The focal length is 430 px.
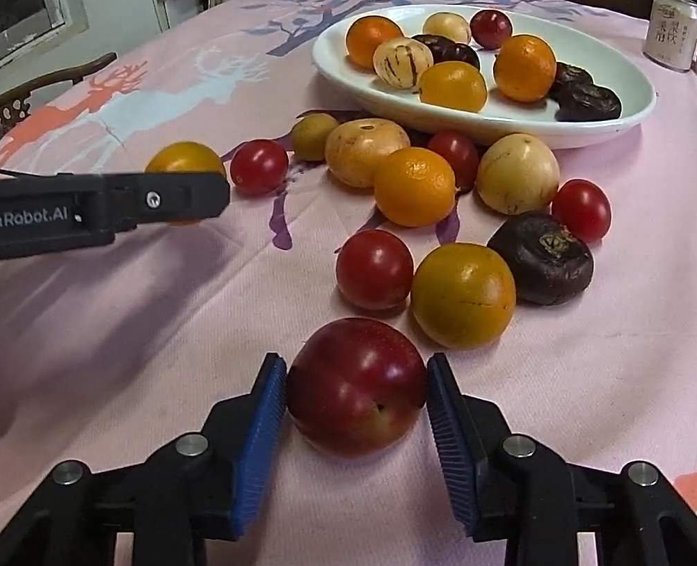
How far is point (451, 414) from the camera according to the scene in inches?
3.60

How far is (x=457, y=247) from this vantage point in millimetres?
146

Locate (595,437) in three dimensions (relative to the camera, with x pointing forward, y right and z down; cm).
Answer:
(12.1, 8.3, 5.4)

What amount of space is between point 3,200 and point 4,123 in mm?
1122

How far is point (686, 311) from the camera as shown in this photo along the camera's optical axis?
0.15 metres

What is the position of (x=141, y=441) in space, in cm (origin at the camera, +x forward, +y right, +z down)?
(13.3, -7.4, 5.7)

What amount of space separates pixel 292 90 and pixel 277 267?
18.7 cm

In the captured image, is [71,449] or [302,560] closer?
[302,560]

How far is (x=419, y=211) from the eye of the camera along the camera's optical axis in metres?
0.18

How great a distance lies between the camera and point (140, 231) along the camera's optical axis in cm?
21.0

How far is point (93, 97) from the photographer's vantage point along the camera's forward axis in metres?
0.33

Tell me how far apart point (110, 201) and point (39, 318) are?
4.81 inches

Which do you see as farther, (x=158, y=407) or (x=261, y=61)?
(x=261, y=61)

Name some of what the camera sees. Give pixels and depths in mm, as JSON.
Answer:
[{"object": "can", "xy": [673, 30], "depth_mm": 314}, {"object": "red plum", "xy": [357, 386], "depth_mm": 108}]

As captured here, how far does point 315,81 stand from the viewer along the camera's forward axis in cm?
31.4

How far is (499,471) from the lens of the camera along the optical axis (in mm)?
72

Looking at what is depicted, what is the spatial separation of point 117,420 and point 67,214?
0.09 meters

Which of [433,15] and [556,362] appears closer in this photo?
[556,362]
